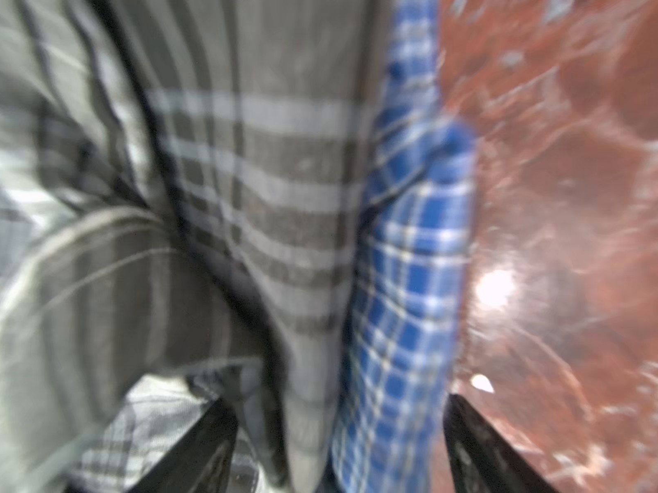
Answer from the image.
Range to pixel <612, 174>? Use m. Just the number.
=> 0.076
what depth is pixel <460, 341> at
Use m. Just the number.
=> 0.100
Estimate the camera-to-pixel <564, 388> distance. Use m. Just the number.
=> 0.096
